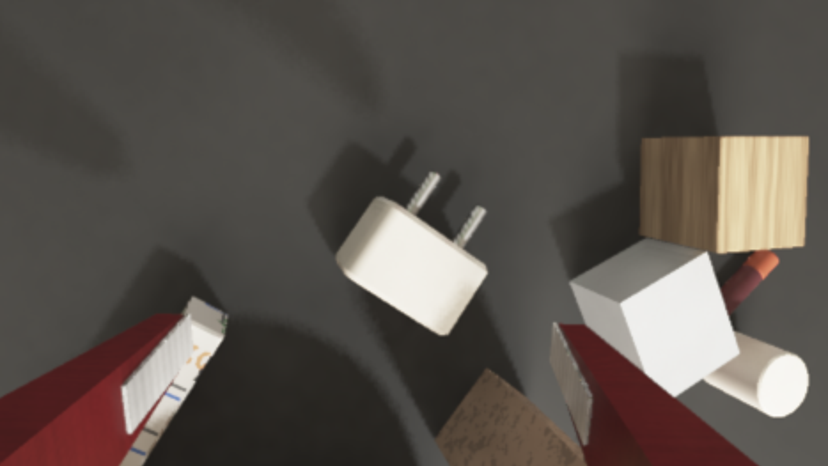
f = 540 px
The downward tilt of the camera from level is 71 degrees.
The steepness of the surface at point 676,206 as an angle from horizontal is 90 degrees.
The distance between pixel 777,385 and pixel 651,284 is 6.9 cm.
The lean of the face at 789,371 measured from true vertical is 90 degrees.
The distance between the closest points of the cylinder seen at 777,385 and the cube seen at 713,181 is 4.1 cm.
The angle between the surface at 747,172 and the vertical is 90 degrees.
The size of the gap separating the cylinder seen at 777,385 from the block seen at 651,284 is 1.5 cm.
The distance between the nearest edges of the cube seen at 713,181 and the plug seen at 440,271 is 6.8 cm.
